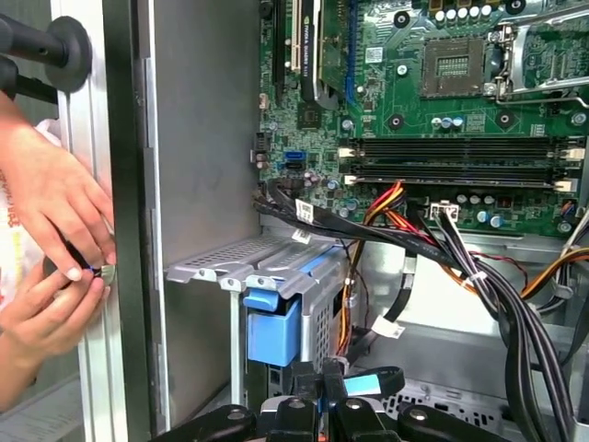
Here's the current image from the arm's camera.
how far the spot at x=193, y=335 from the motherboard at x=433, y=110 0.241m.
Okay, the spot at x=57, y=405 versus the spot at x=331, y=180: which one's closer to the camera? The spot at x=331, y=180.
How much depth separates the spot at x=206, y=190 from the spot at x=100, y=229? 0.143m.
